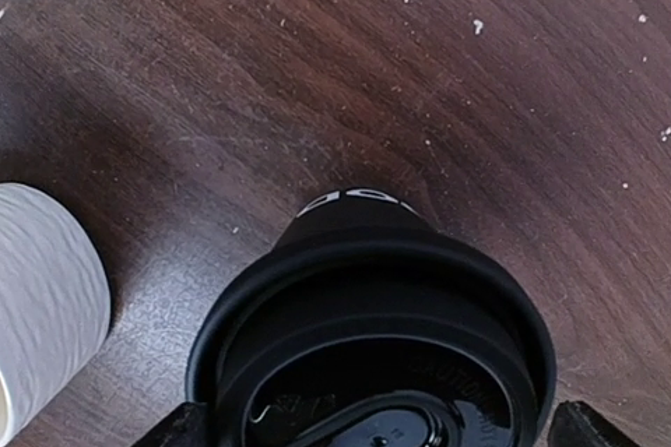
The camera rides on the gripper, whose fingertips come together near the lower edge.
Input: how far in front of the tool tip is the cream mug @ x=16, y=299, along the approach
Output: 0.042 meters
Input: how much to nudge the hand left or right for the cream mug @ x=16, y=299
Output: left 0.131 meters
